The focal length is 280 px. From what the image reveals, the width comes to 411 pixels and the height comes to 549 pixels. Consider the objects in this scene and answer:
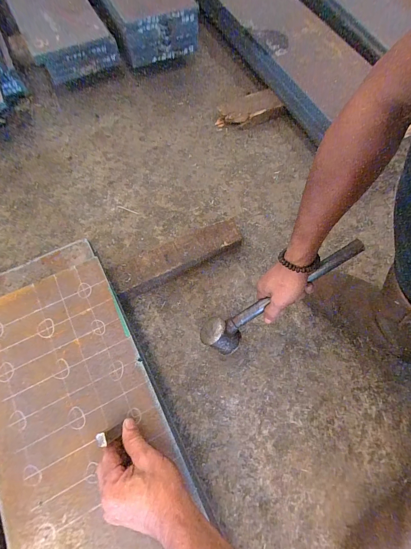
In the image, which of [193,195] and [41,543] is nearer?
[41,543]

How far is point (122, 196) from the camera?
0.69 m

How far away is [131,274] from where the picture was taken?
55.0 cm

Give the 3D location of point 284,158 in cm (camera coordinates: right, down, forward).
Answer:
(20.9, -30.8, 73.6)

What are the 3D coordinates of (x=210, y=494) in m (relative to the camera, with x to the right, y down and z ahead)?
(0.008, 0.360, 0.456)

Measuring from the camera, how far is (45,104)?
0.79 meters

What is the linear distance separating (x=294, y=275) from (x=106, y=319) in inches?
11.71

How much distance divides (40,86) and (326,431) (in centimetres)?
110.7

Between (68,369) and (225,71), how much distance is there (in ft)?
3.09

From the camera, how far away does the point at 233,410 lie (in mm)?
506

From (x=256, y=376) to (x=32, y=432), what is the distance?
36.4 cm

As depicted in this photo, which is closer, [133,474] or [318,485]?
[133,474]

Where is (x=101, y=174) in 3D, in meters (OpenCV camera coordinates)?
(-0.265, -0.254, 0.705)

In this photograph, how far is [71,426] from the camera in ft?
1.24

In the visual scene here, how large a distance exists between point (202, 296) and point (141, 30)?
0.72 metres

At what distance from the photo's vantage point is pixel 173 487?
0.974ft

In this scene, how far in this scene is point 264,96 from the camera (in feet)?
2.48

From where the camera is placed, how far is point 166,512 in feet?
0.91

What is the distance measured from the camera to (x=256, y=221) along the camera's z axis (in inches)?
26.01

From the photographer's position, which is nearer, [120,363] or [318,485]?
[120,363]

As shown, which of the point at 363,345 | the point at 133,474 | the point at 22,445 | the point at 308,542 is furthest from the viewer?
the point at 363,345

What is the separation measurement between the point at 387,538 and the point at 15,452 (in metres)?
0.53

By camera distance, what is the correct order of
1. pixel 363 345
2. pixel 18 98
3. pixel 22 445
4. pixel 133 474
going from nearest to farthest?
pixel 133 474 → pixel 22 445 → pixel 363 345 → pixel 18 98
